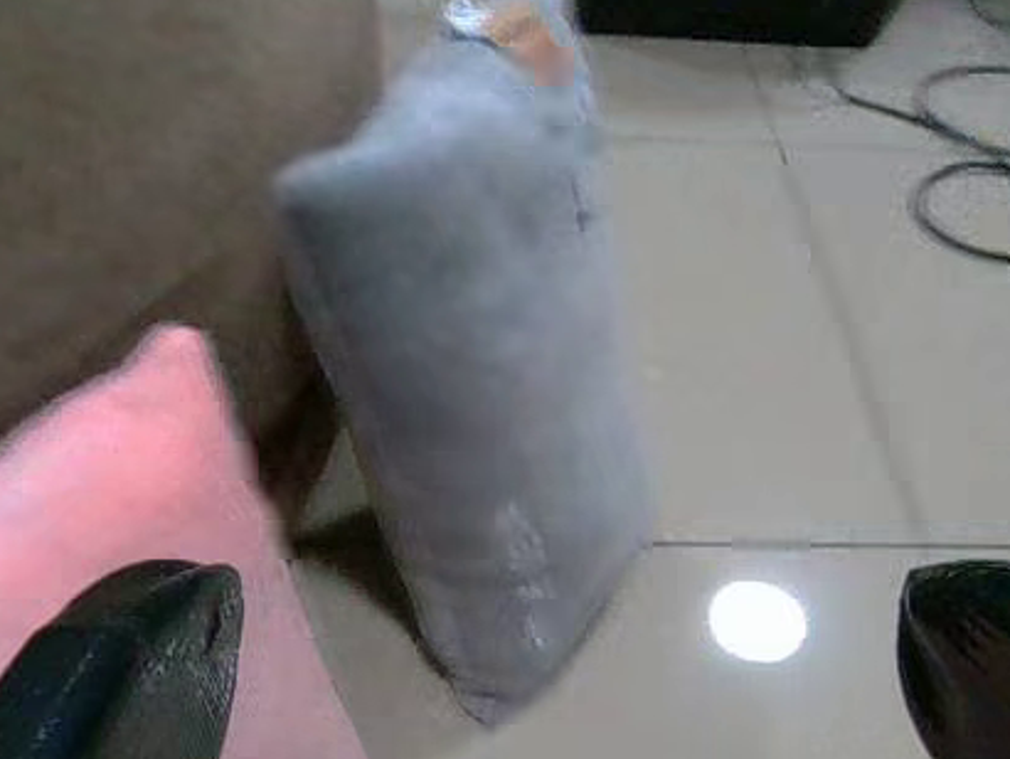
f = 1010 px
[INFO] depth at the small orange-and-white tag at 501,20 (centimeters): 52
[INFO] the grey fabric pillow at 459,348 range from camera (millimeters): 498
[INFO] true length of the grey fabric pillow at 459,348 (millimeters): 402
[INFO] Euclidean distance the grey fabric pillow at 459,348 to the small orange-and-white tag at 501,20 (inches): 7
